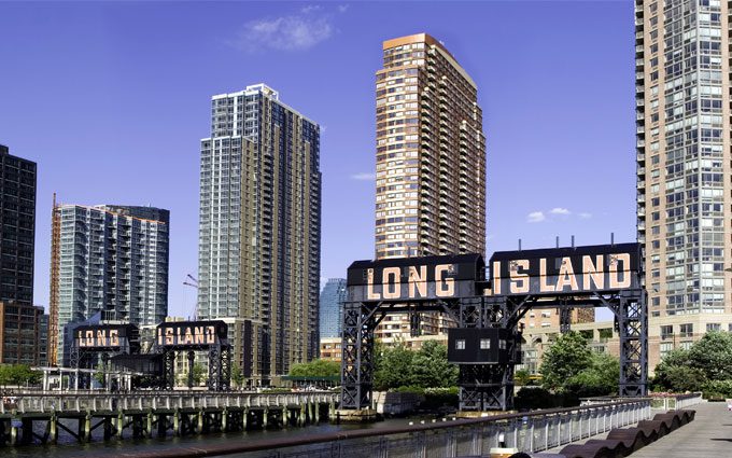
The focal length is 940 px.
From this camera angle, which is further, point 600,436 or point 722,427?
point 722,427

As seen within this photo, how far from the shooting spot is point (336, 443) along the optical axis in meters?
19.0

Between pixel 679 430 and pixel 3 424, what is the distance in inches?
2082

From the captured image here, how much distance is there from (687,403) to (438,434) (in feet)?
197

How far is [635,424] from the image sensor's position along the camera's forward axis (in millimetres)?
49594

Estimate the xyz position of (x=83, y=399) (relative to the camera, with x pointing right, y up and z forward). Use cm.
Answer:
(-2401, -1445, 7962)

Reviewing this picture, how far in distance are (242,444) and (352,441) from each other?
403cm

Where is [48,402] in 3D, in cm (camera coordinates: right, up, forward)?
(-2601, -1422, 7688)

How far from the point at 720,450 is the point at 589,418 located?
6.84 meters

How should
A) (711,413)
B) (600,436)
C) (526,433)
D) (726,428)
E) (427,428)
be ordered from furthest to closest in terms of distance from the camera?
(711,413), (726,428), (600,436), (526,433), (427,428)

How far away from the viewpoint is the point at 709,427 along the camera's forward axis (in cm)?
4612

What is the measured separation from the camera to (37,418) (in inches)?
2918

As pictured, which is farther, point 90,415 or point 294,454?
point 90,415

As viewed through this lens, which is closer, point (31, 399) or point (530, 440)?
point (530, 440)

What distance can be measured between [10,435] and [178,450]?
66248mm

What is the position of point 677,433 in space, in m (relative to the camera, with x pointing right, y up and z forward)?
(13.59, -8.92, 40.84)

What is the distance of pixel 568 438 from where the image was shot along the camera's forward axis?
34.3 meters

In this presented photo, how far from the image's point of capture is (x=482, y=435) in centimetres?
2556

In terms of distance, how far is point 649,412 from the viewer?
55.6 metres

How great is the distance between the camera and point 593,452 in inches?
980

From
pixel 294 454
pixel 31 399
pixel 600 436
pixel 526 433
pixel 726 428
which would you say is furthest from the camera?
pixel 31 399

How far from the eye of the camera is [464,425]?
23750 millimetres

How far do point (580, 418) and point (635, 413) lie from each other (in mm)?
15797
